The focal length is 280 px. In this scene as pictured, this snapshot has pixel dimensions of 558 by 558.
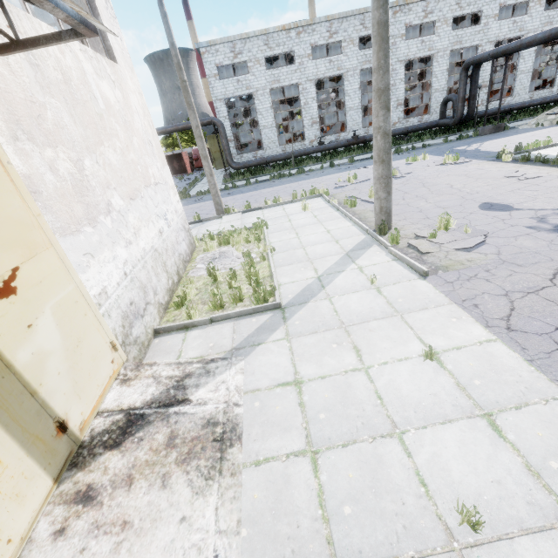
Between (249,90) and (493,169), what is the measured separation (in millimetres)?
23486

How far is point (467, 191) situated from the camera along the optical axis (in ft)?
33.6

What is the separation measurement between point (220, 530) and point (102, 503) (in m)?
1.24

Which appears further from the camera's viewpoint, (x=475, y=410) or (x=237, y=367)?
(x=237, y=367)

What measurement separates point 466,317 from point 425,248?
2.73 m

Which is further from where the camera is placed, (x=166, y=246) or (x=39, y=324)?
(x=166, y=246)

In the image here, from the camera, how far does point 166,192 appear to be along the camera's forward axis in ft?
27.8

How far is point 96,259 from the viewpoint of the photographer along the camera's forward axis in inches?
174

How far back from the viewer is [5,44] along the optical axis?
273 centimetres

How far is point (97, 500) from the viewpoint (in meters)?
2.84

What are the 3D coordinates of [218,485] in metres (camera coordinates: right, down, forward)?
(-0.65, 2.20, 2.98)

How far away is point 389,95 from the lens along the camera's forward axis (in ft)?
22.5

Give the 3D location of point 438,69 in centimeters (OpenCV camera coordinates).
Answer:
(1586, -2090, 2781)

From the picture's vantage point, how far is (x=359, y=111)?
28.8 meters

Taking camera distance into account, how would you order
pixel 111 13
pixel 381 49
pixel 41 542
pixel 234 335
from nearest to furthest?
pixel 41 542
pixel 234 335
pixel 381 49
pixel 111 13

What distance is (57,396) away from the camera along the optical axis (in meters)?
3.17

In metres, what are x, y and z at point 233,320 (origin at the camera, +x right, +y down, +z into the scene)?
(-0.94, 0.85, 5.76)

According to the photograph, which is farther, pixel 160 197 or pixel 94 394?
pixel 160 197

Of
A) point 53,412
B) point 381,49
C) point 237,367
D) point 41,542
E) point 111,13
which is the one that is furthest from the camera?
point 111,13

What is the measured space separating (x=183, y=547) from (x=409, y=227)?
8.42 metres

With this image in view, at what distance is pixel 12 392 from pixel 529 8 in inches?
1742

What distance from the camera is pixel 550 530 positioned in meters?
2.26

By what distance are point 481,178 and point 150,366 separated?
1361 centimetres
